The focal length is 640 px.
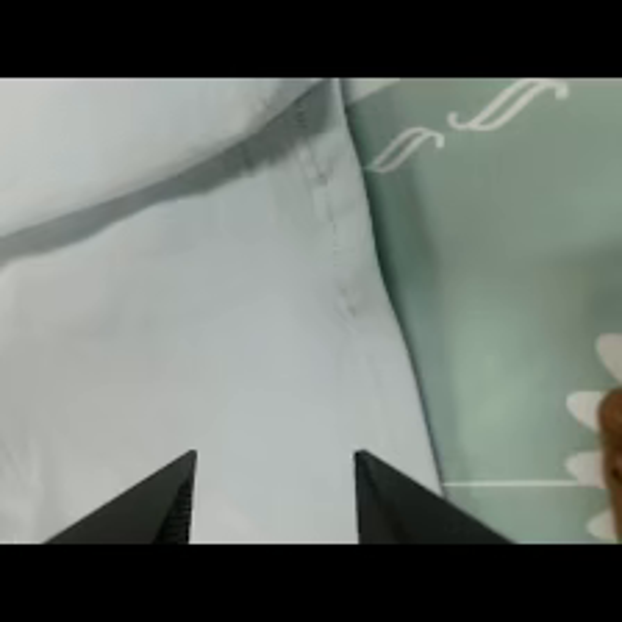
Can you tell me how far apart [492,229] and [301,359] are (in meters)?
0.095

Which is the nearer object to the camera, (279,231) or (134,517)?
(134,517)

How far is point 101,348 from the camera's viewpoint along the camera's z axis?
345 mm

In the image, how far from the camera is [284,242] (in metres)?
0.244

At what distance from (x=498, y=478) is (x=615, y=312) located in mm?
72

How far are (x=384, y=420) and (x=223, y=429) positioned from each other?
0.092 meters

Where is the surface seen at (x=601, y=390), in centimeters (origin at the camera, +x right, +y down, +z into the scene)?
(9.9, 1.3, 19.0)

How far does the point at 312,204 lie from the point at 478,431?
3.93 inches

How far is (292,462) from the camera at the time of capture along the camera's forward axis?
28.4 centimetres

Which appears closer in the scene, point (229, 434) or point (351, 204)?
point (351, 204)

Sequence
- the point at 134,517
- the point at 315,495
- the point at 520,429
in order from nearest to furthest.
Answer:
the point at 134,517 → the point at 520,429 → the point at 315,495

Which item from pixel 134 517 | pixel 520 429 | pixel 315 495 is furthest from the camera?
pixel 315 495

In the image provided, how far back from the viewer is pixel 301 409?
269 mm

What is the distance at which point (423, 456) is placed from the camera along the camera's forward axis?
0.782 ft

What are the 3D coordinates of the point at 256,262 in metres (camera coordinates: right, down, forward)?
(-0.005, -0.034, 0.256)

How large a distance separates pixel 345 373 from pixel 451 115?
101 millimetres

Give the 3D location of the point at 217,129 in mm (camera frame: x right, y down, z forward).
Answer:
(-20, -83, 244)

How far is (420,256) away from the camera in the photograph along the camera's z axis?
0.212 meters

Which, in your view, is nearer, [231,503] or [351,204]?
[351,204]

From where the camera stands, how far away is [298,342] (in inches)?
10.10

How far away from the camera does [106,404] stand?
14.10 inches

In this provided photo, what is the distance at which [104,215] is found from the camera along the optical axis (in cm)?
30.6
